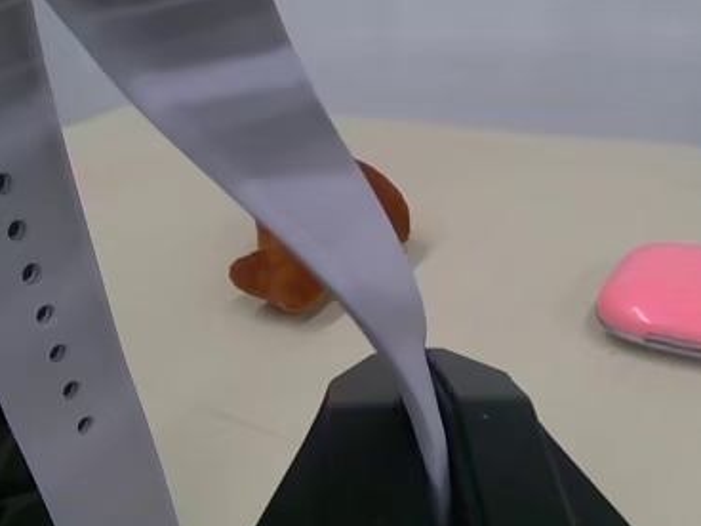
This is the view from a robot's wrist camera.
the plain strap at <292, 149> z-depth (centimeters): 7
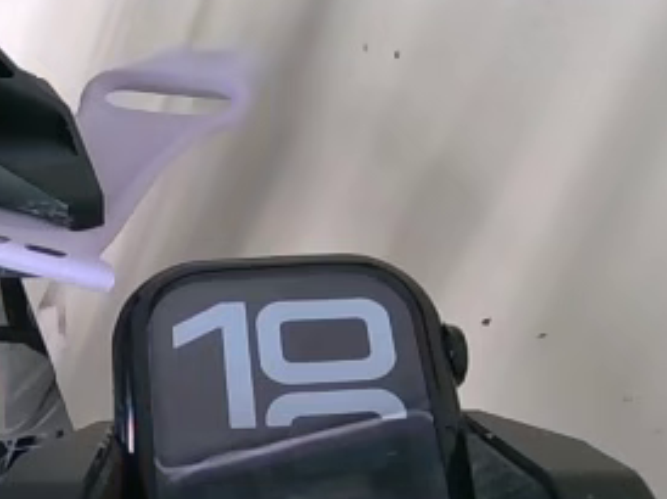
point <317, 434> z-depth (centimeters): 9
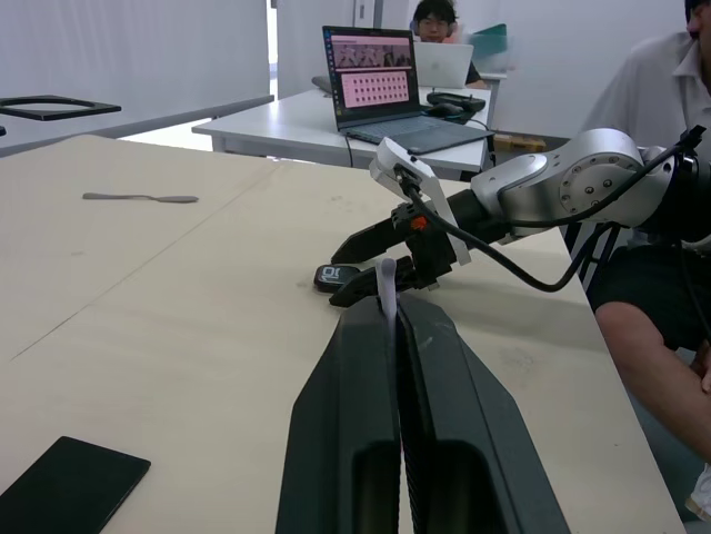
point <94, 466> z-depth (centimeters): 22
